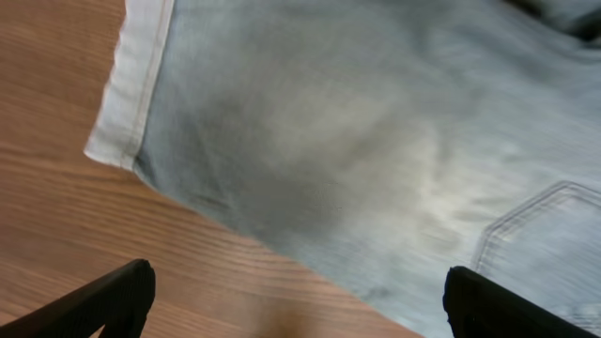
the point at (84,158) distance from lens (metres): 0.249
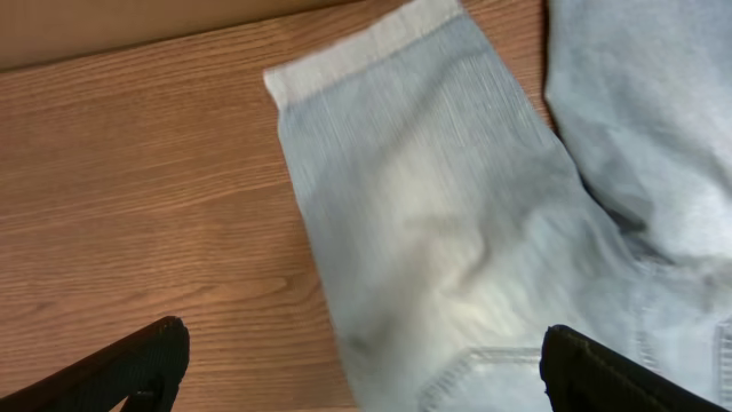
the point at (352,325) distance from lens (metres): 0.342
